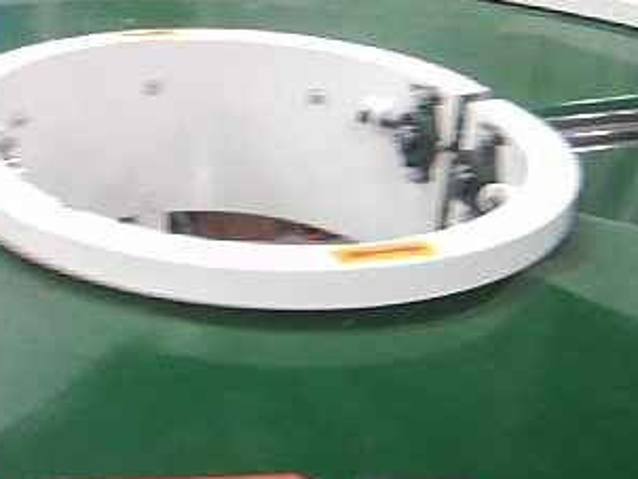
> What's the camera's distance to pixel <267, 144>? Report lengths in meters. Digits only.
1.3
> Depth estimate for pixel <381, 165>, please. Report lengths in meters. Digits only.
1.2
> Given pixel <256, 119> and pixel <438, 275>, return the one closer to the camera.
pixel <438, 275>
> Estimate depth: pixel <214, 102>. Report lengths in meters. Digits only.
1.3
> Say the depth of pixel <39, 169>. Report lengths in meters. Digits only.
1.2
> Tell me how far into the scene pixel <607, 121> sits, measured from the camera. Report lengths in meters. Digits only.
1.2
